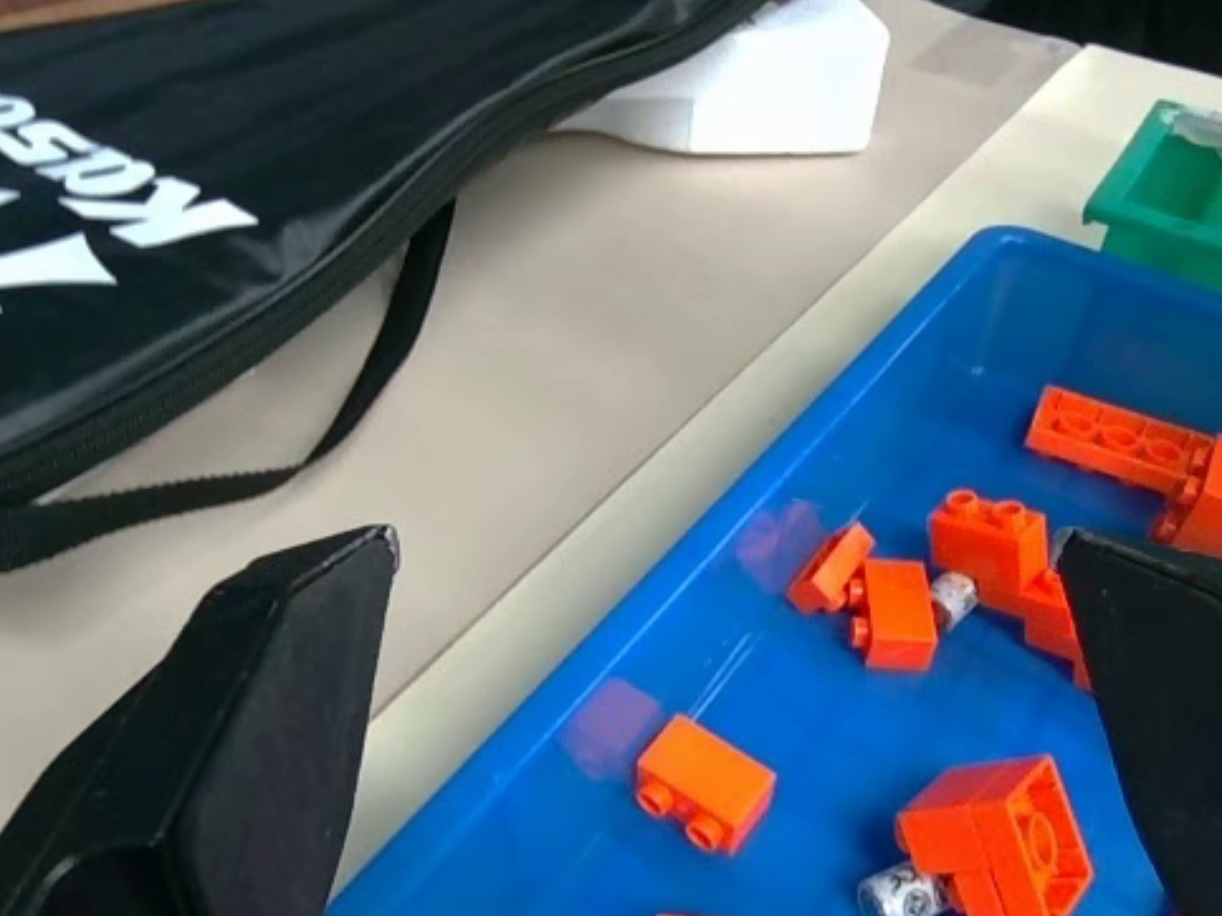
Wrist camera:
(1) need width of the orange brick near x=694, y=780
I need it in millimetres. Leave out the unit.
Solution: 22
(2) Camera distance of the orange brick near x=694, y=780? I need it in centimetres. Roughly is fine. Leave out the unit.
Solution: 24
